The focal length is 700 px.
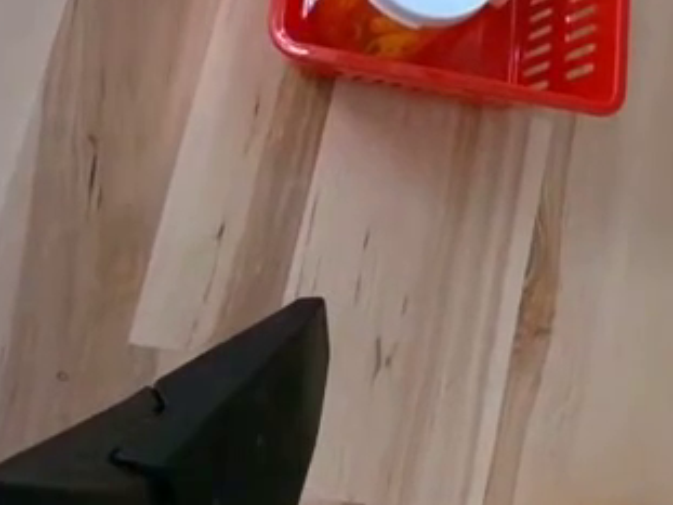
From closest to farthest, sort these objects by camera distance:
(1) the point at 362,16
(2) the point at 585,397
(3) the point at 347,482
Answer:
(1) the point at 362,16
(3) the point at 347,482
(2) the point at 585,397

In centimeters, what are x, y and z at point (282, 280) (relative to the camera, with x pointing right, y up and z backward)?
(-1.7, -0.9, -24.6)

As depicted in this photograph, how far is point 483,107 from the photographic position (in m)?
0.264

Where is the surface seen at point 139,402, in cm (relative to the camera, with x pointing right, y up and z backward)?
(-1.9, -1.5, -7.6)

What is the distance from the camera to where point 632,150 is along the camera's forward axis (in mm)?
279

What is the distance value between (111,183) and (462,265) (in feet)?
0.402

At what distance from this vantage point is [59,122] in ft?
0.767

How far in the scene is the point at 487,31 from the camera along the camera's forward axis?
0.264 meters

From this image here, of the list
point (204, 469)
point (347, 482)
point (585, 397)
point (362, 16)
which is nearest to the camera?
point (204, 469)

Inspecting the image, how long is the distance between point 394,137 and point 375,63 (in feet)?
0.187

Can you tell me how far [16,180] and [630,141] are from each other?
22.6cm

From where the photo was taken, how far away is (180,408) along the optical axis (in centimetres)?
7.3

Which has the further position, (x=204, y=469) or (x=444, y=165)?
(x=444, y=165)

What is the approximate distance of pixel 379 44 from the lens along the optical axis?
0.227 meters

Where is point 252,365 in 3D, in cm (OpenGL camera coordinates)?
(-0.9, -1.3, -8.4)

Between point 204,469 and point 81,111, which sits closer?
point 204,469

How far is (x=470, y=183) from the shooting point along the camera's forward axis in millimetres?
262

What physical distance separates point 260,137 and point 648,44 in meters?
0.171

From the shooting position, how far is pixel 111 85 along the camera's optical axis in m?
0.237

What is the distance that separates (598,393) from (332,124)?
0.148 meters

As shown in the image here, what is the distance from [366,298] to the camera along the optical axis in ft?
0.828

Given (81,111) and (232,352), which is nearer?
(232,352)

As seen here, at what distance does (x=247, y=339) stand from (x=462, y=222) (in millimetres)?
180
